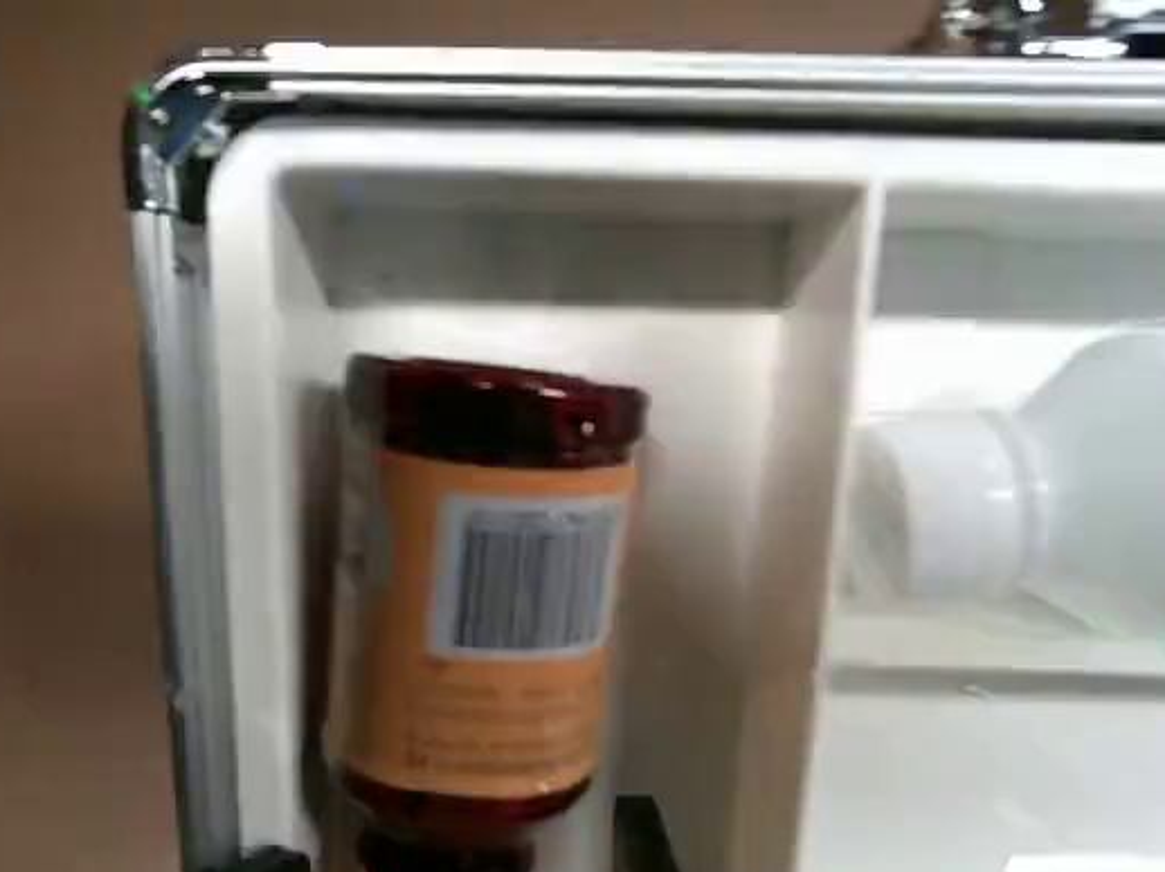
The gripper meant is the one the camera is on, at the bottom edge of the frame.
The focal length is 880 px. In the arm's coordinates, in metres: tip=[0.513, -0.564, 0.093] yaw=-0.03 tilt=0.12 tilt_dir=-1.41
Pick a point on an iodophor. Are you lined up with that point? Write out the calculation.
Iodophor: at (486, 607)
Where the gripper would land: (466, 834)
Offset right in the picture ≈ 0.005 m
Offset up in the picture ≈ 0.051 m
Picture right, in the arm's axes = (cos(yaw), sin(yaw)) = (cos(-0.03), sin(-0.03)) = (1.000, -0.030)
Picture up, in the arm's axes = (-sin(yaw), cos(yaw)) = (0.030, 1.000)
Move = offset right · picture right + offset up · picture up = 0.005 · (1.000, -0.030) + 0.051 · (0.030, 1.000) = (0.007, 0.051) m
New position = tip + move = (0.513, -0.564) + (0.007, 0.051) = (0.520, -0.513) m
Length of the move = √(0.007² + 0.051²) = 0.051 m
Lined up (within 0.02 m)? 0.051 ≥ 0.02, so no
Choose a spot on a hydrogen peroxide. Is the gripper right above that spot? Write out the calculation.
Hydrogen peroxide: at (1107, 484)
Where the gripper would land: (466, 834)
Offset right in the picture ≈ 0.090 m
Offset up in the picture ≈ 0.067 m
Picture right, in the arm's axes = (cos(yaw), sin(yaw)) = (cos(-0.03), sin(-0.03)) = (1.000, -0.030)
Picture up, in the arm's axes = (-sin(yaw), cos(yaw)) = (0.030, 1.000)
Move = offset right · picture right + offset up · picture up = 0.090 · (1.000, -0.030) + 0.067 · (0.030, 1.000) = (0.092, 0.064) m
New position = tip + move = (0.513, -0.564) + (0.092, 0.064) = (0.605, -0.500) m
Length of the move = √(0.092² + 0.064²) = 0.112 m
Lined up (within 0.02 m)? 0.112 ≥ 0.02, so no
